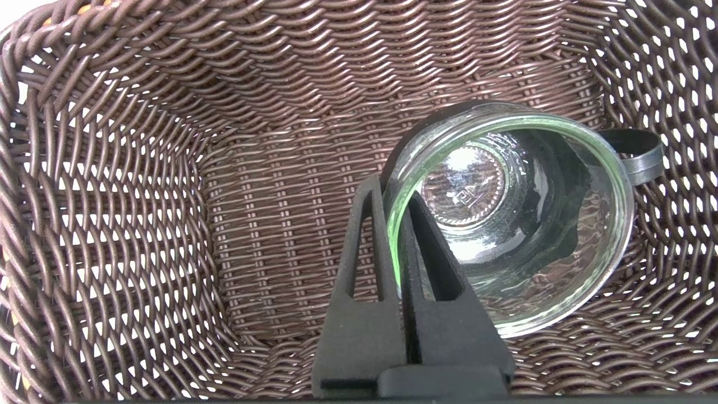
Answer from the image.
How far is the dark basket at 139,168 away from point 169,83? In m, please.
0.047
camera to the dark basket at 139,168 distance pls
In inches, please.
7.2
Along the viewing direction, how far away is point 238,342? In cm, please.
21.0
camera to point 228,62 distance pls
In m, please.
0.161
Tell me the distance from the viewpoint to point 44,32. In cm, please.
13.1
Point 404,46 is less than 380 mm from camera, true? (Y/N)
Y.
